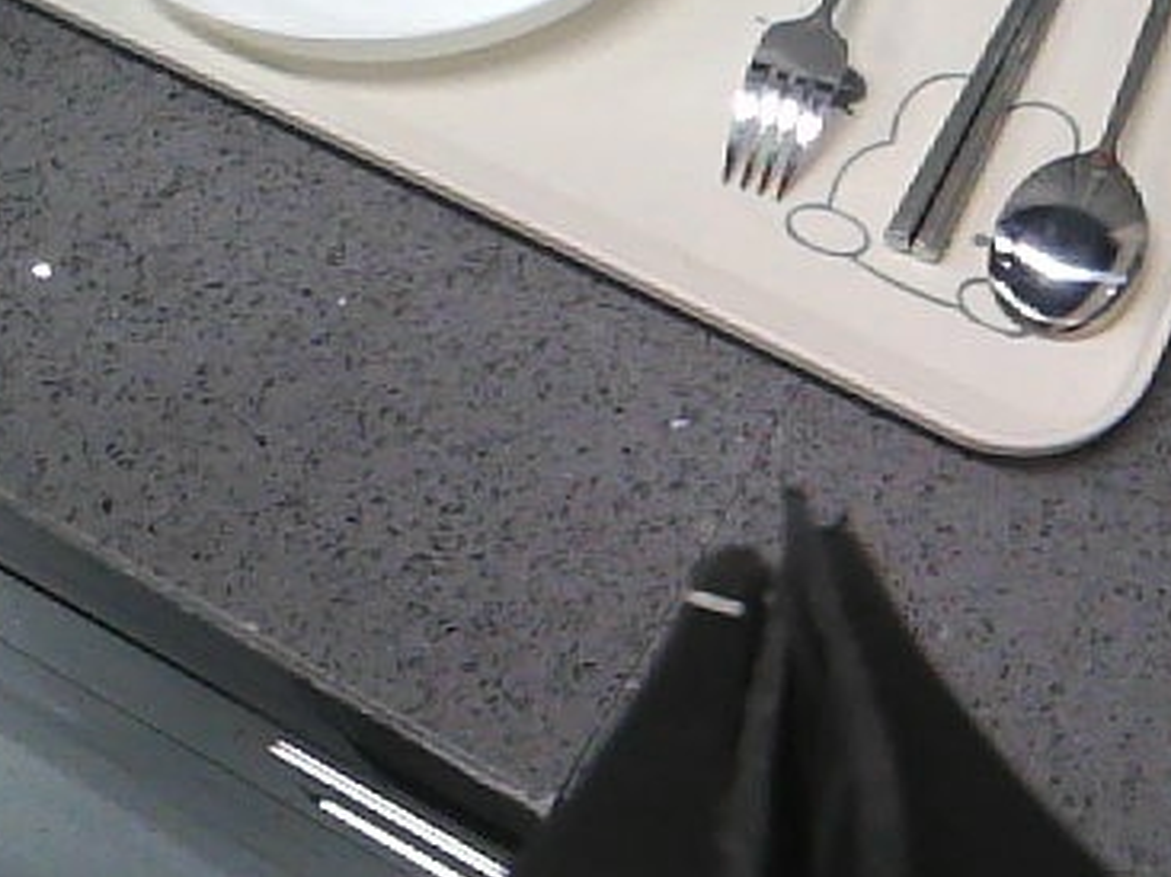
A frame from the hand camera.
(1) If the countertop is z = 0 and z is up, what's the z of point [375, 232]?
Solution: Its height is 0.0 cm.
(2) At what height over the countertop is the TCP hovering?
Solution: I'd estimate 21.3 cm.
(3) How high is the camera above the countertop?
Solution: It's 32.8 cm up.
